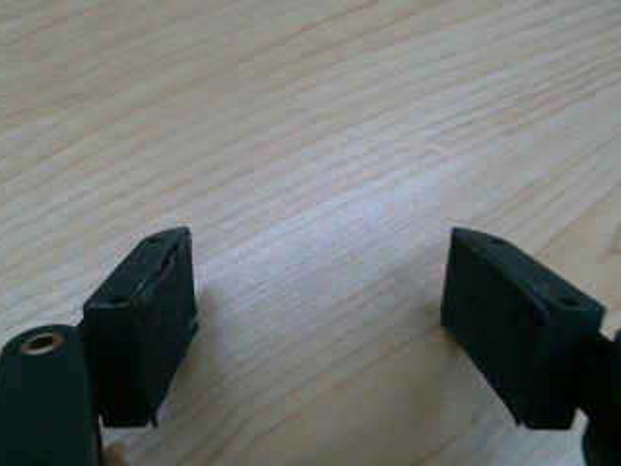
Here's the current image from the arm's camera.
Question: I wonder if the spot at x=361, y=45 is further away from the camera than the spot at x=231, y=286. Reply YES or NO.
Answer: YES

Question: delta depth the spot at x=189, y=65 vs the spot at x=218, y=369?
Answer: 2.1 in

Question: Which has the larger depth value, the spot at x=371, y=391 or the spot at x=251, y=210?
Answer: the spot at x=251, y=210

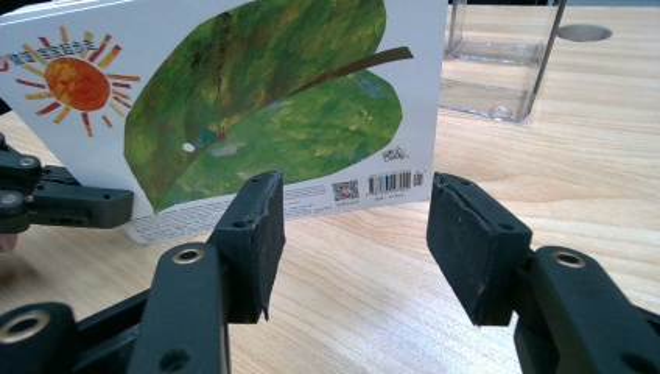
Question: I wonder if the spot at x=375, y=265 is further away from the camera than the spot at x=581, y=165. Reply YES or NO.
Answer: NO

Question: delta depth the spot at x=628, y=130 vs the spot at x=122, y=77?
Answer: 3.6 in

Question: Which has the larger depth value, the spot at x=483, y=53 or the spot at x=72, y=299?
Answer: the spot at x=483, y=53

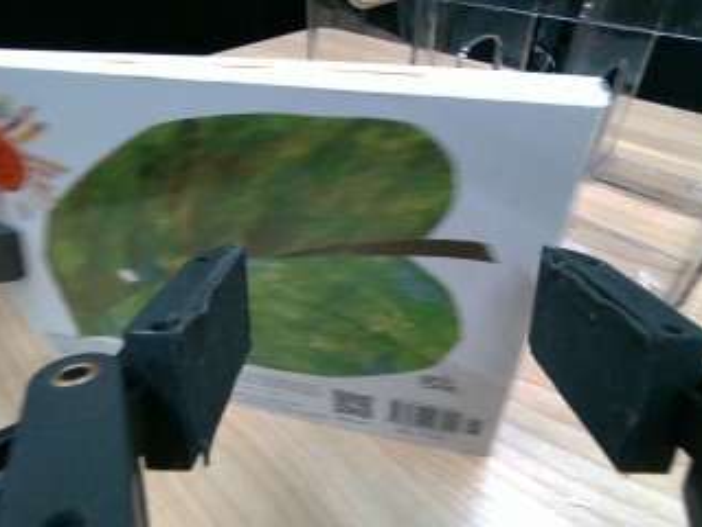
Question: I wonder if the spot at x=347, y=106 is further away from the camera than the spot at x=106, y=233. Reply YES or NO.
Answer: NO

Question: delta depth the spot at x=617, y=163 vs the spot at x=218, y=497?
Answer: 6.7 in

